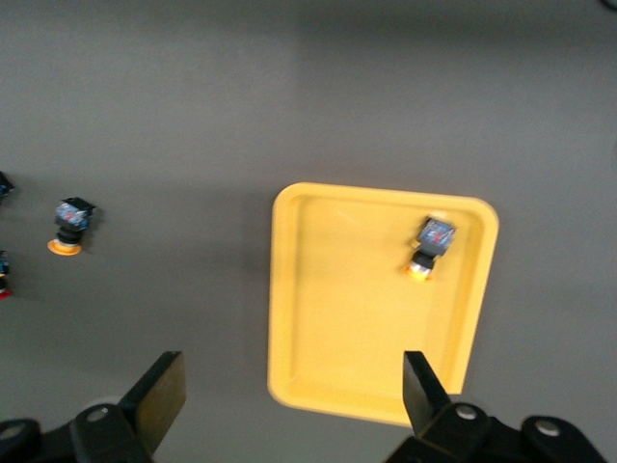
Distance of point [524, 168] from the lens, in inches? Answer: About 17.1in.
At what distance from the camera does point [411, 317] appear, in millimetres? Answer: About 511mm.
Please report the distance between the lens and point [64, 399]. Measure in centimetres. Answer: About 66.6cm.
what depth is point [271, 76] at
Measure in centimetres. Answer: About 44.9cm.
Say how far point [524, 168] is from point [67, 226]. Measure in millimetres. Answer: About 606mm.
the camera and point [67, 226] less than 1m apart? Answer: Yes.
